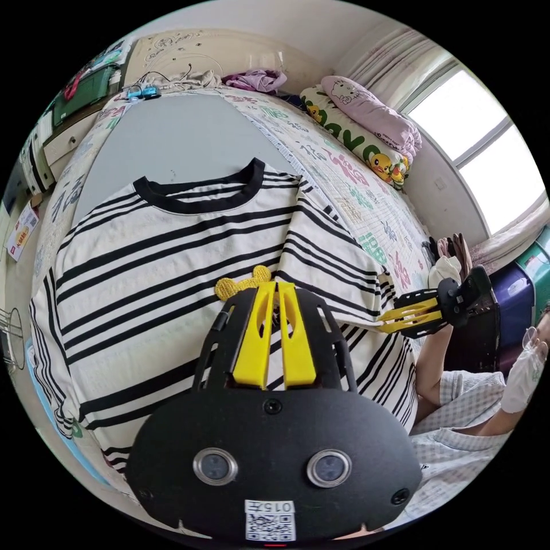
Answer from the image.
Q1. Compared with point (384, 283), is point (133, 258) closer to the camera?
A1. Yes.

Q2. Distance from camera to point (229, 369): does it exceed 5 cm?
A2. Yes.

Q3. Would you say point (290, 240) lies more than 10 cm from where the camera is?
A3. Yes.

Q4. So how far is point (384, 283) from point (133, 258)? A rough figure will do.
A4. 47 cm.

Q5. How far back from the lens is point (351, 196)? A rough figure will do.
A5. 46 cm.

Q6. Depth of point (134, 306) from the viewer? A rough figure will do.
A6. 14 cm.

